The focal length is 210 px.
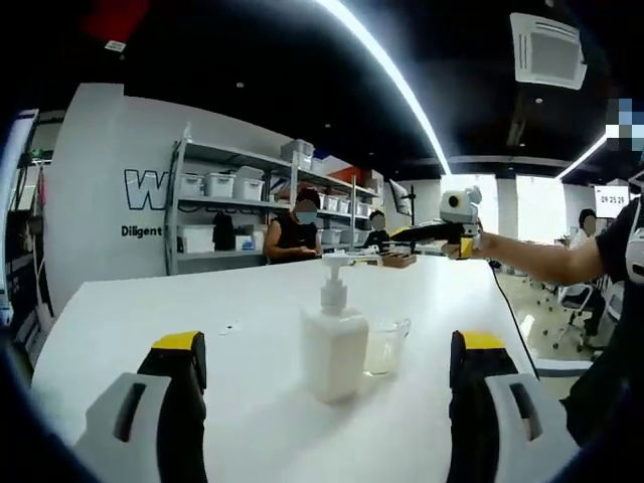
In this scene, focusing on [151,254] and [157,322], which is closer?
[157,322]

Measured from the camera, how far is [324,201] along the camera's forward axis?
3281mm

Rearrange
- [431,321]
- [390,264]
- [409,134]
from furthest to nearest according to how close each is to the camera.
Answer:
[409,134] → [390,264] → [431,321]

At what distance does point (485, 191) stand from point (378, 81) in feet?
12.088

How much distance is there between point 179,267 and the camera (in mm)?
1931

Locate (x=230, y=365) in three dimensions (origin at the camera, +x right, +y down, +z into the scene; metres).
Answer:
(-0.157, 0.201, 0.280)

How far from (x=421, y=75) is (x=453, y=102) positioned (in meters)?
0.759

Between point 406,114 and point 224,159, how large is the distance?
2620mm

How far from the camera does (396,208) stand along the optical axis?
203.8 centimetres

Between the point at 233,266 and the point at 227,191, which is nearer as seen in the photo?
the point at 227,191

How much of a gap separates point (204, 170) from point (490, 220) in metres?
5.453

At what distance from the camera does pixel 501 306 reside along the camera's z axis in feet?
1.661

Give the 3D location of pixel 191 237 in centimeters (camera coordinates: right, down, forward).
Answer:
(-135.7, -4.6, 182.8)

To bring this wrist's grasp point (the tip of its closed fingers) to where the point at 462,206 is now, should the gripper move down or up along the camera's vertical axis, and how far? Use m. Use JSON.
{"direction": "up", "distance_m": 0.123}

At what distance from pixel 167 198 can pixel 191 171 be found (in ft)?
1.409

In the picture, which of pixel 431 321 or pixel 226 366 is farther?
pixel 431 321

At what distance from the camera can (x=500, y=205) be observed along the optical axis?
3.690 m

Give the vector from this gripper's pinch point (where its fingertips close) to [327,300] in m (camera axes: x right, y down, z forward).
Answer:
(0.003, 0.017, 0.118)

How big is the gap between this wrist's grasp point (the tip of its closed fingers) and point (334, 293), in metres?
0.118

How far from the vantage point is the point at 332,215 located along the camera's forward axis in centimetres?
360.8

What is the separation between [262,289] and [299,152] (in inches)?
95.58

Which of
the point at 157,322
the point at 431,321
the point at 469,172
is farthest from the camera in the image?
the point at 469,172

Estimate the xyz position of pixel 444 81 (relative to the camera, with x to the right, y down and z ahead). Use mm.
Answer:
(1462, -2013, 1764)

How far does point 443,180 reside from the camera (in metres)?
4.536

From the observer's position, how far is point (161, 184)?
1848 mm

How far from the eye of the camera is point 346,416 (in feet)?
0.645

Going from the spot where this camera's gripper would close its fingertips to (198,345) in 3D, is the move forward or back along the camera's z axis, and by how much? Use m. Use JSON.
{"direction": "back", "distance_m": 0.041}
